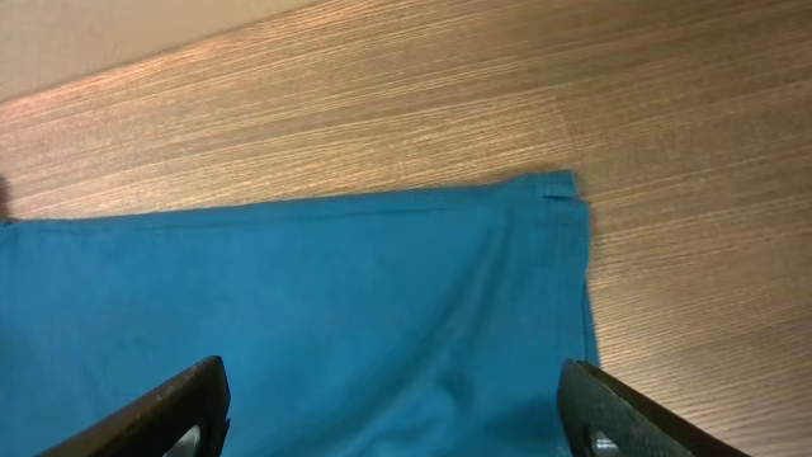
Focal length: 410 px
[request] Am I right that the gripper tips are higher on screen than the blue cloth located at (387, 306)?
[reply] No
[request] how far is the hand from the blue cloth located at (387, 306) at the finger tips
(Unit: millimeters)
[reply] About 192 mm
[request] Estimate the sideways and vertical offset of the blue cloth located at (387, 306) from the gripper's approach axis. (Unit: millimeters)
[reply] Left by 11 mm and down by 97 mm
